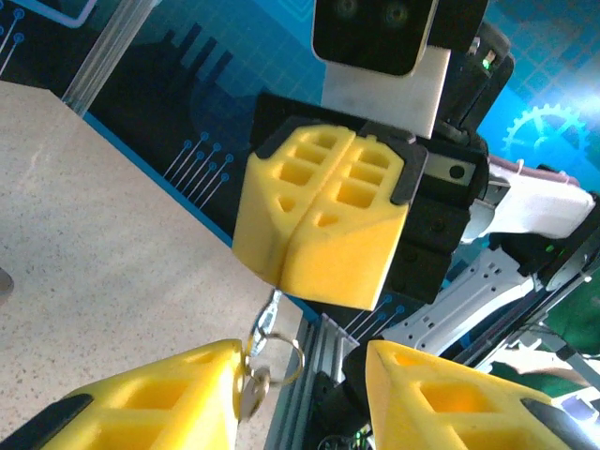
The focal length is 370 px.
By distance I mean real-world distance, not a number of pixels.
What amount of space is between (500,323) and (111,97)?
98.3 cm

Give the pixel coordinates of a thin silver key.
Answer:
[267,317]

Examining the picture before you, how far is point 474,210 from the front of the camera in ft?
0.848

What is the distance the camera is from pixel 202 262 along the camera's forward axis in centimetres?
64.4

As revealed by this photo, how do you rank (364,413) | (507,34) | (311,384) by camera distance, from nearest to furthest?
(364,413), (311,384), (507,34)

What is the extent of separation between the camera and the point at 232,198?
81.8 cm

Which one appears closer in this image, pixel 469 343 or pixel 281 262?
pixel 281 262

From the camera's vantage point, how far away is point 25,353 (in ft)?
1.034

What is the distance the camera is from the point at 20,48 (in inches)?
25.24

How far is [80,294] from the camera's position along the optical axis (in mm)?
405

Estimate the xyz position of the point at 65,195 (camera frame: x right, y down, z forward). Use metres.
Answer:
(-0.340, -0.042, 0.523)

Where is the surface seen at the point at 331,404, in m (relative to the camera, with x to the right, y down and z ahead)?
(0.043, 0.249, 0.501)

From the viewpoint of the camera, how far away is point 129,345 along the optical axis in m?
0.398

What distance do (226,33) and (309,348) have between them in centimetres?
65.8

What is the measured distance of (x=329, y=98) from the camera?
160 mm

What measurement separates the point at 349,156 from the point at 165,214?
2.064 ft

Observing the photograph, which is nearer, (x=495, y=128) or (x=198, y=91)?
(x=495, y=128)

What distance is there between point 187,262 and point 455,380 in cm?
58.6

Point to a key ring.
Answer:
(281, 354)
